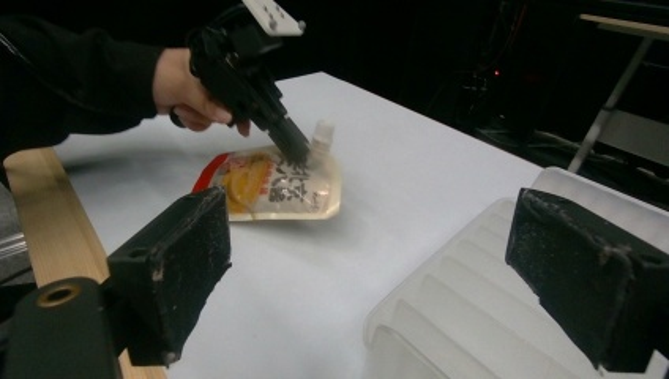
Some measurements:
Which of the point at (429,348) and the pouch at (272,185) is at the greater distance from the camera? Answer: The farther one is the pouch at (272,185).
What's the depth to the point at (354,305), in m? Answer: About 0.275 metres from the camera.
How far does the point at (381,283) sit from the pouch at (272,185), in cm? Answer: They're about 13.8 centimetres apart.
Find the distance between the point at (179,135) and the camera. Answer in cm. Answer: 48.3 centimetres from the camera.
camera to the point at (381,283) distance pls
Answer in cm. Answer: About 29.6 centimetres from the camera.
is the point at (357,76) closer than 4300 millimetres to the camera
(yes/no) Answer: Yes
